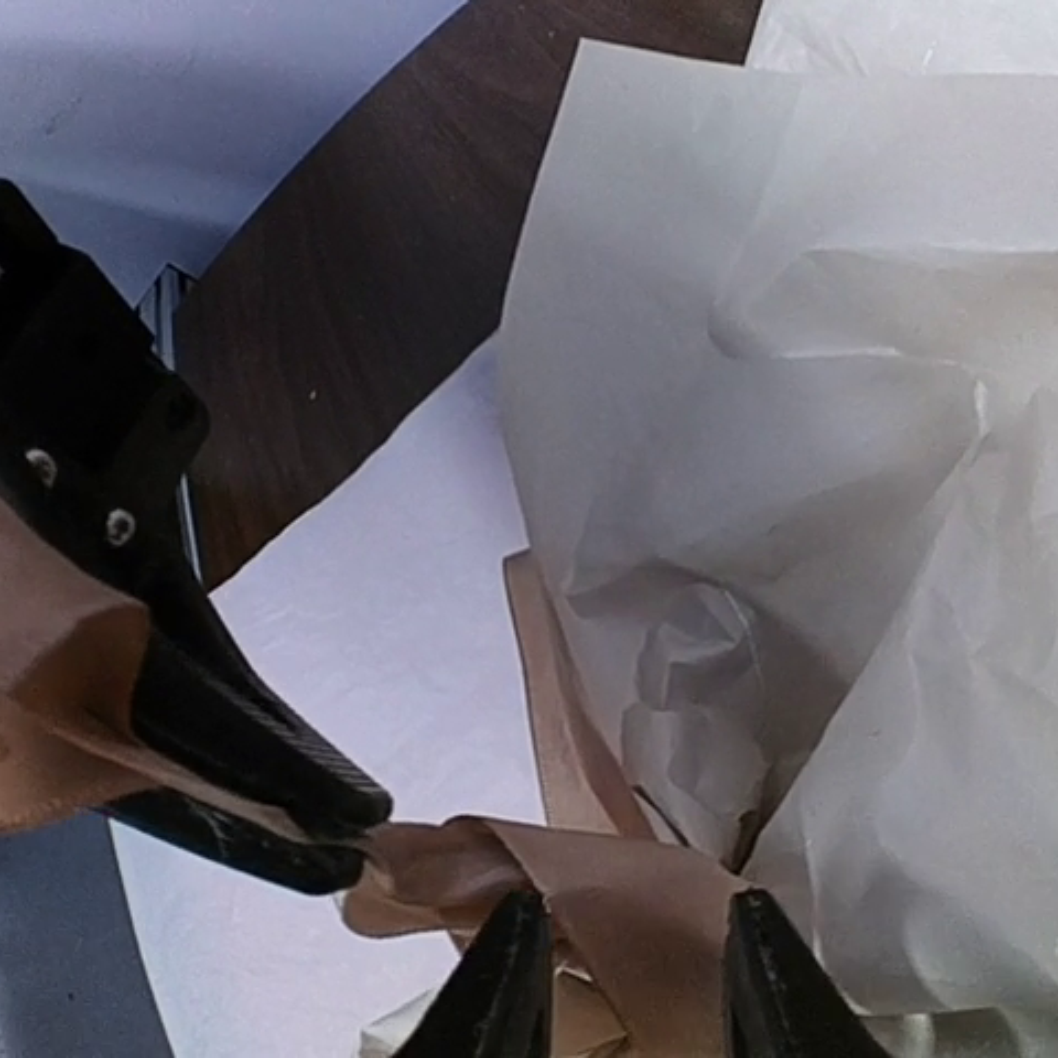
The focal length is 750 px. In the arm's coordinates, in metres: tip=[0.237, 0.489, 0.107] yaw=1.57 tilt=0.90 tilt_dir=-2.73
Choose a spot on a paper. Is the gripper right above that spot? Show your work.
Paper: at (909, 384)
Spot straight below the gripper: (635, 925)
Error right in the image ≈ 0.044 m
Error up in the image ≈ 0.099 m
Image right, in the arm's axes = (cos(yaw), sin(yaw)) = (cos(1.57), sin(1.57)) = (0.001, 1.000)
Image up, in the arm's axes = (-sin(yaw), cos(yaw)) = (-1.000, 0.001)
Move = error right × image right + error up × image up = 0.044 × (0.001, 1.000) + 0.099 × (-1.000, 0.001) = (-0.099, 0.044) m
Target = tip + move = (0.237, 0.489) + (-0.099, 0.044) = (0.138, 0.533) m
Length of the move = √((-0.099)² + 0.044²) = 0.108 m
Lined up (within 0.02 m)? 0.108 ≥ 0.02, so no
